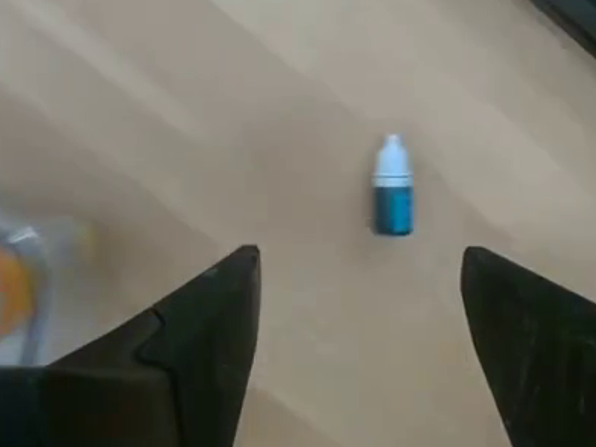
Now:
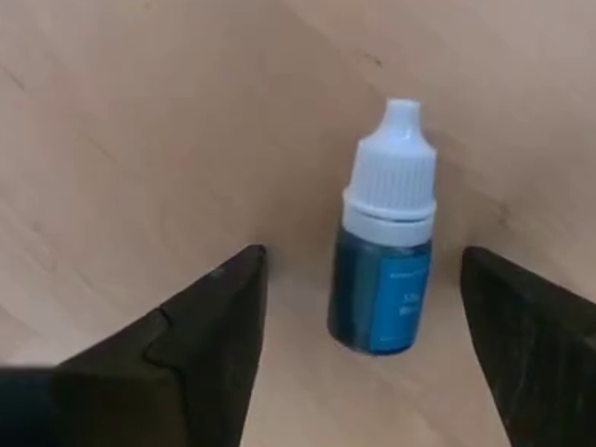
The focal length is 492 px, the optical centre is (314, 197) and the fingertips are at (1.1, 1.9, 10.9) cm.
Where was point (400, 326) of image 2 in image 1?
[405, 221]
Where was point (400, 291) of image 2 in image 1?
[402, 205]
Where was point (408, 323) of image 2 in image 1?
[408, 220]
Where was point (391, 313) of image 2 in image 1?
[400, 216]
